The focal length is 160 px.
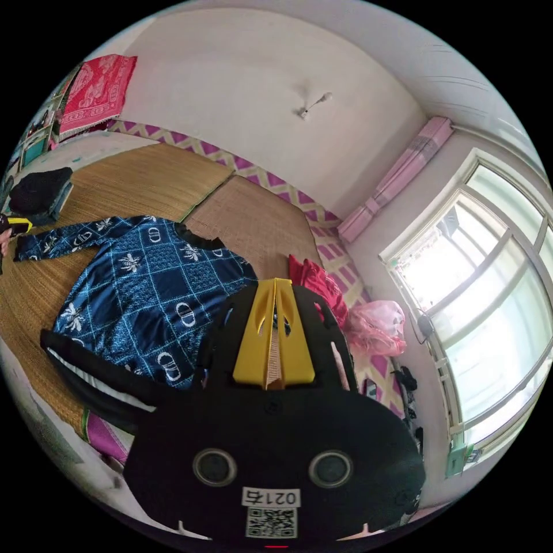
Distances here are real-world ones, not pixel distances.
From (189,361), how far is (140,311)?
0.18 metres

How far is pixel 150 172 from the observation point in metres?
0.69

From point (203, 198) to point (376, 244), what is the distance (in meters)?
1.63

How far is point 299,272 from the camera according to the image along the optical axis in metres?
0.82

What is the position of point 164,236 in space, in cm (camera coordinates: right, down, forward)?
(-42.6, -16.4, 50.0)

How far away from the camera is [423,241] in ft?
3.80

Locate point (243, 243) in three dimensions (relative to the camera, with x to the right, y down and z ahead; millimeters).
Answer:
(-178, -184, 776)

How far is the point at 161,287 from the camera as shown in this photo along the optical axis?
1.302 ft

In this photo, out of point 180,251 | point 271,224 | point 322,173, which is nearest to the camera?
point 180,251

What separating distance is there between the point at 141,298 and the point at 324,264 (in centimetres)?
111.0

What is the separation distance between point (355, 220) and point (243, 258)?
1.48m

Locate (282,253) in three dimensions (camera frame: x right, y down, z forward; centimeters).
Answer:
(1.7, -16.0, 92.9)

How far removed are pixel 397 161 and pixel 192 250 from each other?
6.815 feet

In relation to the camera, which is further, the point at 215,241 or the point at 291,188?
the point at 291,188

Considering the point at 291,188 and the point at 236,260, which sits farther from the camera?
the point at 291,188

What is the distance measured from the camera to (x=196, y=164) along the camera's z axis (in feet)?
3.57

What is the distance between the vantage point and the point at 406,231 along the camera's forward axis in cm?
124.1

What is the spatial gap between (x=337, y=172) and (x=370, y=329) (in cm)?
163.3

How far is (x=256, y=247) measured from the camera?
2.676 ft

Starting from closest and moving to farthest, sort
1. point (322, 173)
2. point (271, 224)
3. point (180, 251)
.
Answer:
point (180, 251) → point (271, 224) → point (322, 173)

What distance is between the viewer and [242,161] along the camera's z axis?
140.0 cm

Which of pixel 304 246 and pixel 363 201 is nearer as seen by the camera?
pixel 304 246

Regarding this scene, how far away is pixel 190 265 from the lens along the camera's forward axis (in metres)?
0.51
